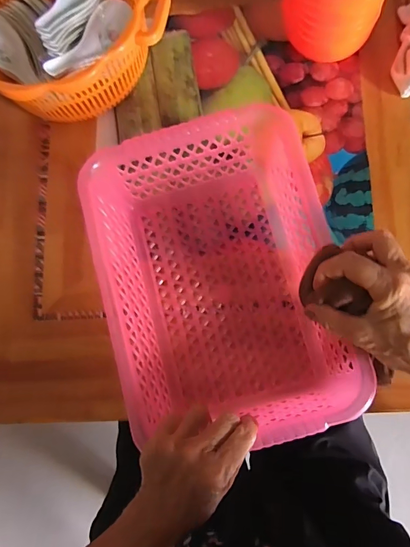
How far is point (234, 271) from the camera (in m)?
0.344
